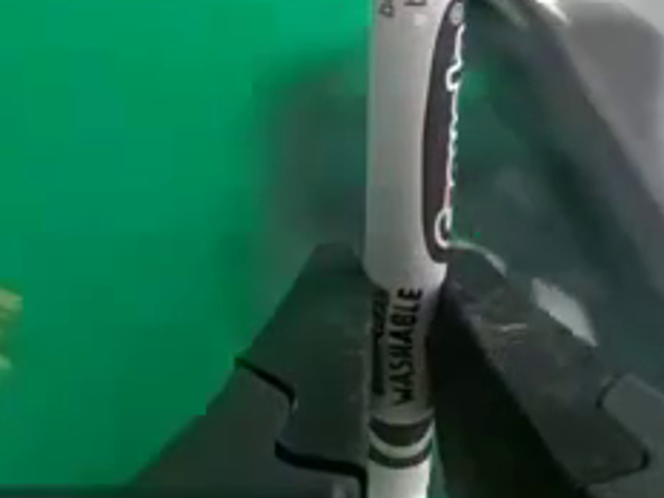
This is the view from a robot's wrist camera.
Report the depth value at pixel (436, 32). 8.2 centimetres
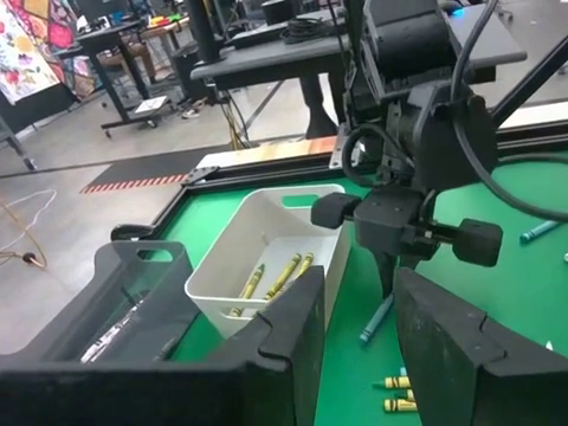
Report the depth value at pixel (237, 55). 103.4 centimetres
